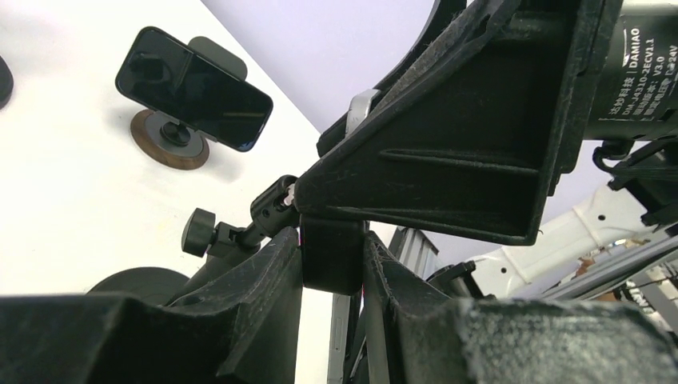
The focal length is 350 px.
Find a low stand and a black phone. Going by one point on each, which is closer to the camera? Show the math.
Low stand: at (168, 140), depth ~ 40.7 cm
Black phone: at (170, 79), depth ~ 35.2 cm
Comparison: 35.2 < 40.7
Answer: black phone
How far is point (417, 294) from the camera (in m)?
0.08
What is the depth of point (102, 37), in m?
0.45
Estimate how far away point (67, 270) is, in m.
0.27
